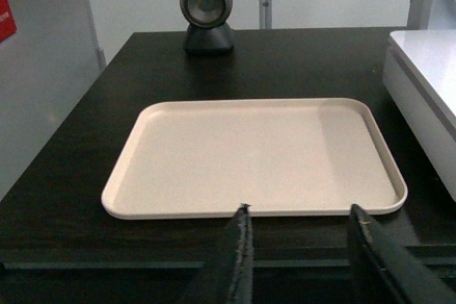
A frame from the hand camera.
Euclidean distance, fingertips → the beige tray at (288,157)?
385 mm.
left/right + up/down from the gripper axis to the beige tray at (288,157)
Right: 27 mm and down: 213 mm.
